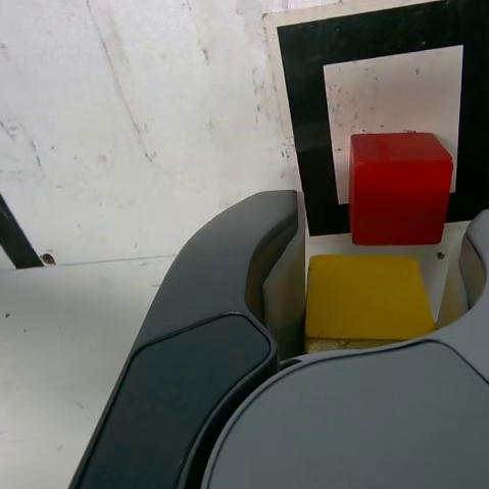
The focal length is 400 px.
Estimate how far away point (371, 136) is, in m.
0.188
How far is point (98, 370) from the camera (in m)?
0.300
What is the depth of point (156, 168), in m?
0.209
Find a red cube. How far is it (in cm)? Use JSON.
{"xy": [401, 170], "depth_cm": 15.8}
